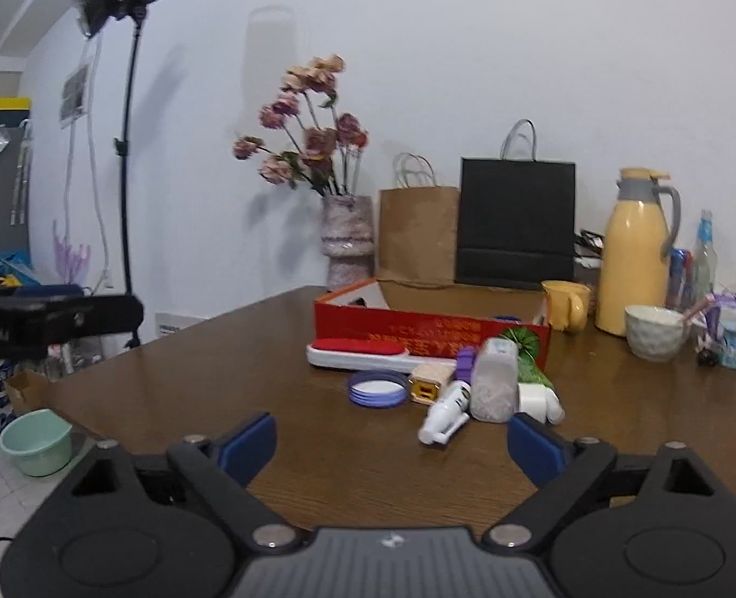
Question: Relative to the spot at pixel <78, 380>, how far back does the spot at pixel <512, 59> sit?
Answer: 34.4 centimeters

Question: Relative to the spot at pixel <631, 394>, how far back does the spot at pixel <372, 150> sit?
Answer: 59.6 centimeters

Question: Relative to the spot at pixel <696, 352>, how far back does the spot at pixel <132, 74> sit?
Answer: 36.9 centimeters

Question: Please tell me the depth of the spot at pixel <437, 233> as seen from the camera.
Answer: 90.4 centimeters

